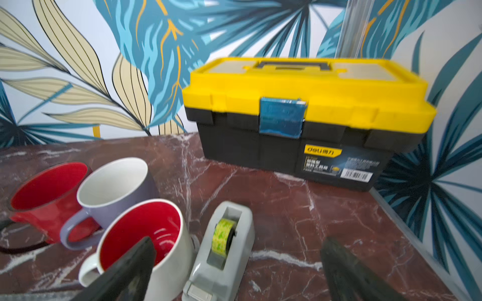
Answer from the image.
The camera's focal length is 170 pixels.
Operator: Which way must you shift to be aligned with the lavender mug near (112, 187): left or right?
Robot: left
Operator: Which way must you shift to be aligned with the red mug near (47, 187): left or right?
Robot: left
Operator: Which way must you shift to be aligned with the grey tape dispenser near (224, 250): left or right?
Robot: left
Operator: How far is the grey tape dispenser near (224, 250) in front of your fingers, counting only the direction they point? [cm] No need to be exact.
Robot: 6
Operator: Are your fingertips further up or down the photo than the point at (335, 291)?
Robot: up
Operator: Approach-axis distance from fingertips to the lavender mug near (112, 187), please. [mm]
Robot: 148
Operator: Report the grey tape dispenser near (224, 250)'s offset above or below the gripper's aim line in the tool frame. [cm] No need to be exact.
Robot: 10 down
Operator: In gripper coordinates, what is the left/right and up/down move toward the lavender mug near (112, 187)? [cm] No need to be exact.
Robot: 20 left; 8 down
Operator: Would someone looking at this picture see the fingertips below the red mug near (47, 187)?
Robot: yes
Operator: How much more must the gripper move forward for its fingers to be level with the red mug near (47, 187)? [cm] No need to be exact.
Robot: 15
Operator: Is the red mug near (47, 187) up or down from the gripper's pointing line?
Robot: down
